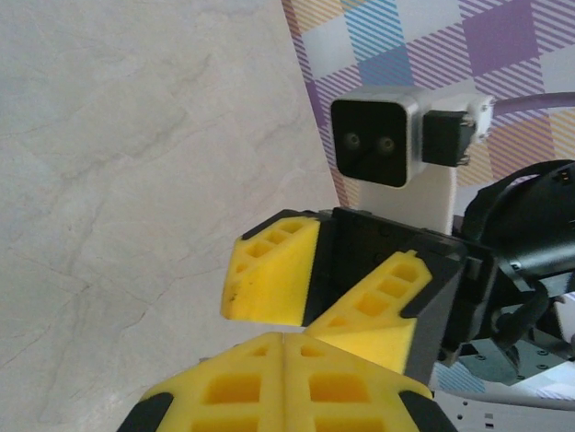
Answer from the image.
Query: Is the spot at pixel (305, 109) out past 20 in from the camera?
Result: yep
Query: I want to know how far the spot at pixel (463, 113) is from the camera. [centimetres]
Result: 15 cm
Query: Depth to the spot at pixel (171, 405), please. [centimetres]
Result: 6 cm
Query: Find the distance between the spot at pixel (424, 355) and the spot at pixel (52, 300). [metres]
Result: 0.24 m
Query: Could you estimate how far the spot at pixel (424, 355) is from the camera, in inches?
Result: 5 in
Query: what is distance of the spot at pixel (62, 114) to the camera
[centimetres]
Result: 27 cm
